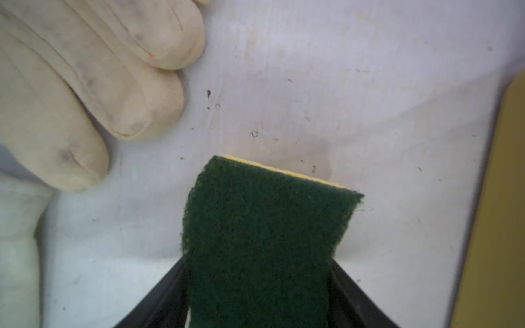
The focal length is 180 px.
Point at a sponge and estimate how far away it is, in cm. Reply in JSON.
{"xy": [265, 221], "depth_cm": 7.5}
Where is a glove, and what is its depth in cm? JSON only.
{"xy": [95, 50], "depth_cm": 8.4}
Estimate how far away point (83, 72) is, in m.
0.085
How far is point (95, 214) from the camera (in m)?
0.100
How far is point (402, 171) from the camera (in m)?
0.104
